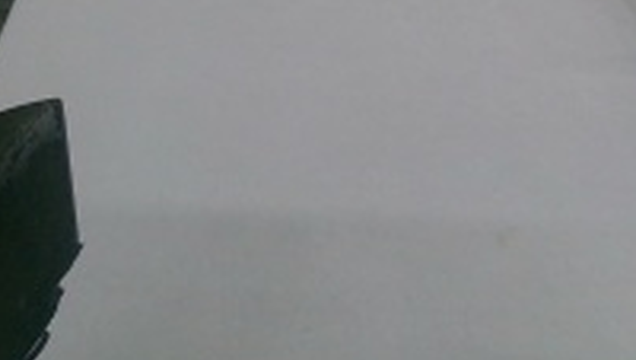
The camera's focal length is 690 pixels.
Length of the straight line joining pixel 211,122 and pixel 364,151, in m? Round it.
0.05

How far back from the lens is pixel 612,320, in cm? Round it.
18

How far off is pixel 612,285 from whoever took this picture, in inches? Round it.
7

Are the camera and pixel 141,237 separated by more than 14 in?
no

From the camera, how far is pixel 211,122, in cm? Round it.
21

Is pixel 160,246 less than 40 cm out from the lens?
yes

